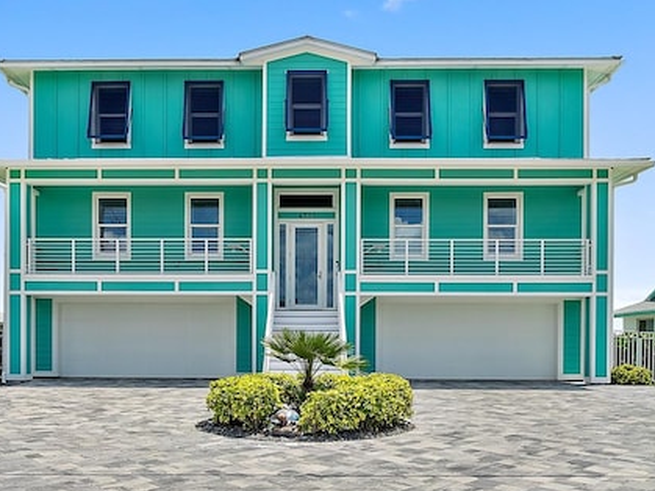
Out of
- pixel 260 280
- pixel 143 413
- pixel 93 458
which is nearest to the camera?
pixel 93 458

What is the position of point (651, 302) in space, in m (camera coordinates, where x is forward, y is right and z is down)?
(31.04, 14.48, 2.54)

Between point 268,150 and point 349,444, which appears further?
point 268,150

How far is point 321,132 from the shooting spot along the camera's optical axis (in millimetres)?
18894

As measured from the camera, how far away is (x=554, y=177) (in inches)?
720

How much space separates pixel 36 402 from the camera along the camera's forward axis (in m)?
14.2

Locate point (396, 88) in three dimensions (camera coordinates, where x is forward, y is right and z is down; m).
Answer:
(19.69, 1.98, -4.55)

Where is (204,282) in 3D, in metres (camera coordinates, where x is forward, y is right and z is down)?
(17.83, -3.24, 0.96)

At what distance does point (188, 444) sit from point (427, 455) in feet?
11.3

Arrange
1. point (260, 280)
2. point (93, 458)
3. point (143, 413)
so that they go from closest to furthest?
point (93, 458) → point (143, 413) → point (260, 280)

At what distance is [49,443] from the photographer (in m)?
10.0

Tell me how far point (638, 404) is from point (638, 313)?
17.2 m

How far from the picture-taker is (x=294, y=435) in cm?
1051

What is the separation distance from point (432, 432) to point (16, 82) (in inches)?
657

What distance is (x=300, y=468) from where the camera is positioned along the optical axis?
339 inches

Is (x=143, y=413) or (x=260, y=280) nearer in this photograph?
(x=143, y=413)

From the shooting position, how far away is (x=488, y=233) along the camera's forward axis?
63.0 feet

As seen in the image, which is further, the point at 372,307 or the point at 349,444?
the point at 372,307

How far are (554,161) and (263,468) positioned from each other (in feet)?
41.2

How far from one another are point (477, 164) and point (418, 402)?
6831 mm

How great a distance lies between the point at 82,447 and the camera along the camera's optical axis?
9700 mm

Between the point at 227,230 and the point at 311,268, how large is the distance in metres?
2.61

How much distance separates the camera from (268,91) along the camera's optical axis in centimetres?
1909
